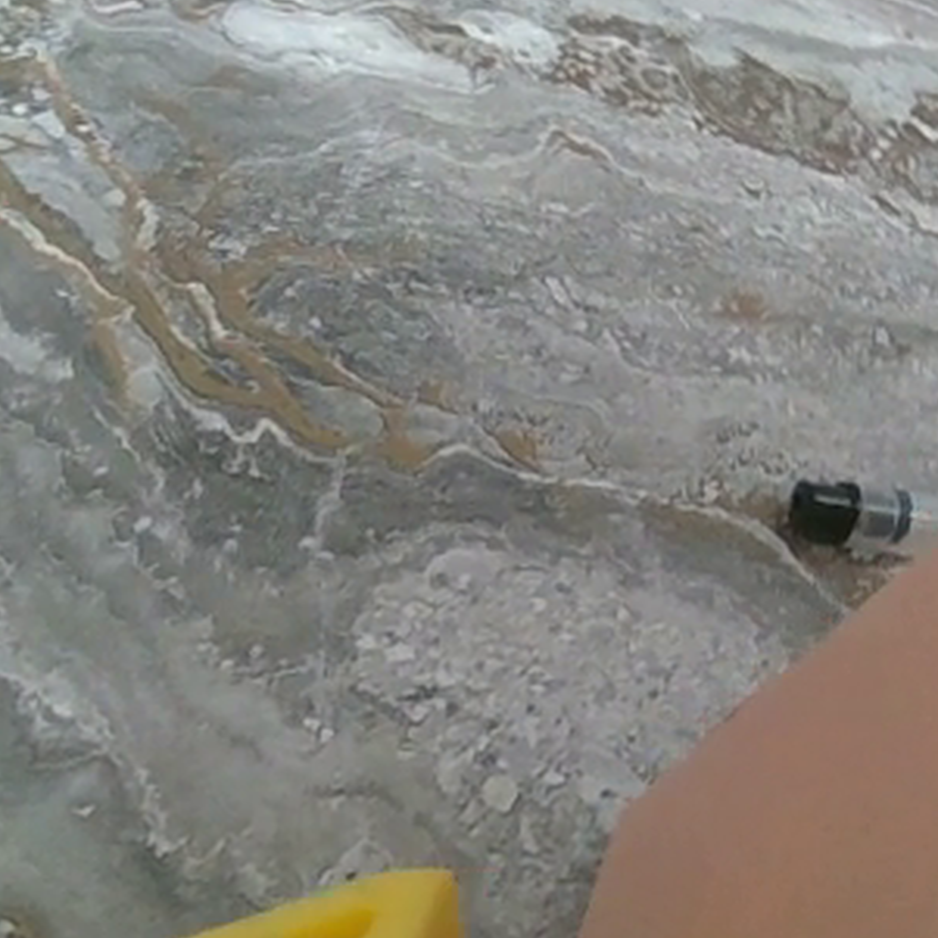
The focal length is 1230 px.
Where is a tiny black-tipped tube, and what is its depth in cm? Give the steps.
Pixel: (855, 518)
Endpoints: (789, 507), (910, 522)
Span in the image = √((910 − 789)² + (522 − 507)²) = 122 px
Real span ≈ 1.6 cm
Depth = focal length × real span ÷ span in the image = 1230 × 1.6 ÷ 122 = 16.1 cm
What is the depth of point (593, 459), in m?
0.161
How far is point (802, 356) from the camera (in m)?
0.186
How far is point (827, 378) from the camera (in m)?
0.184
